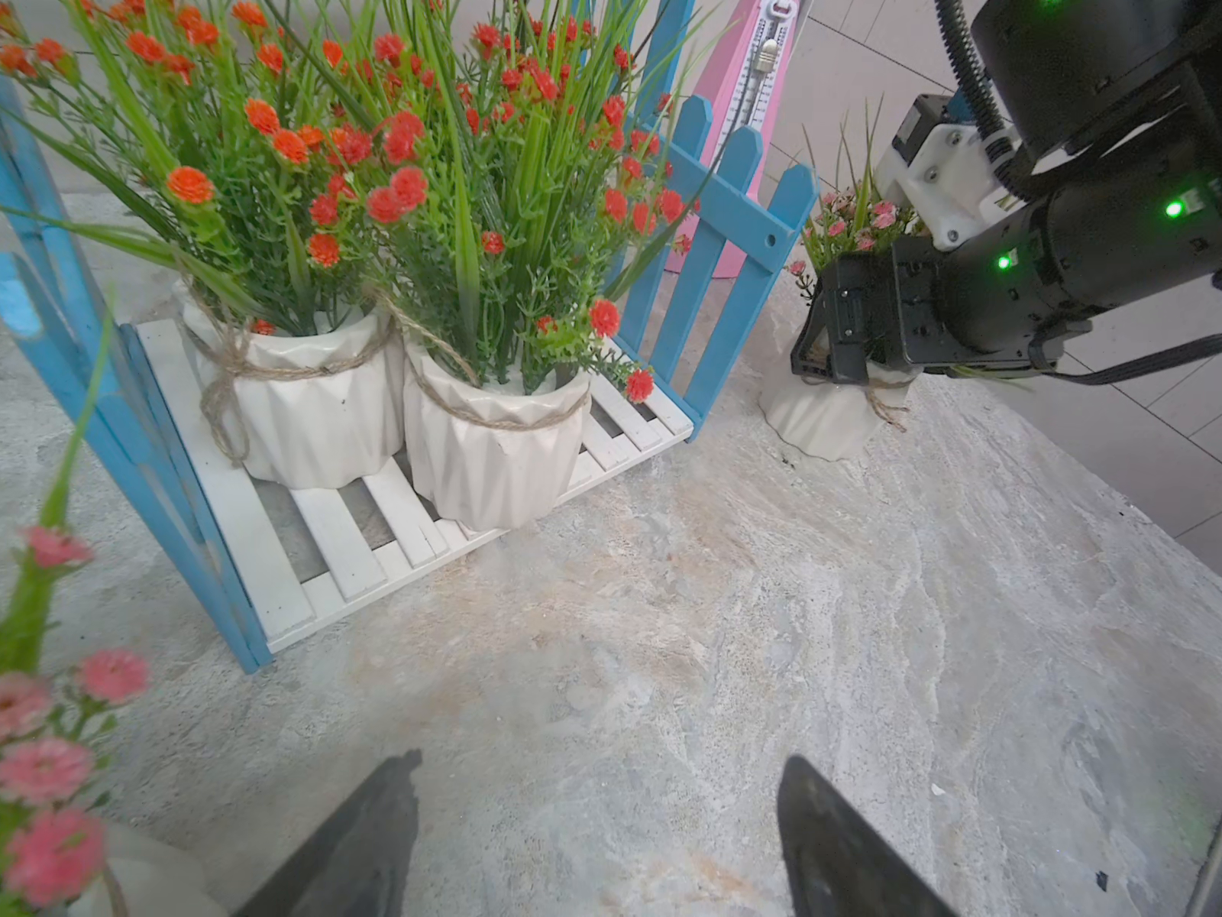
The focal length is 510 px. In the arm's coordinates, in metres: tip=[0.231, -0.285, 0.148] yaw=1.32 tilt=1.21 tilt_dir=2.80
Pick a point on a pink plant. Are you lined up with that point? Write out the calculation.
Pink plant: at (45, 769)
Spot straight below the gripper: (520, 864)
Error right in the picture ≈ -0.082 m
Error up in the picture ≈ -0.008 m, ignoring height (the point only appears above the landing spot because of the viewpoint)
Picture right, in the arm's axes = (cos(yaw), sin(yaw)) = (cos(1.32), sin(1.32)) = (0.248, 0.969)
Picture up, in the arm's axes = (-sin(yaw), cos(yaw)) = (-0.969, 0.248)
Move = error right · picture right + error up · picture up = -0.082 · (0.248, 0.969) + (-0.008) · (-0.969, 0.248) = (-0.013, -0.081) m
New position = tip + move = (0.231, -0.285) + (-0.013, -0.081) = (0.218, -0.366) m
Distance to move = √((-0.013)² + (-0.081)²) = 0.082 m
Lined up (within 0.02 m)? 0.082 ≥ 0.02, so no
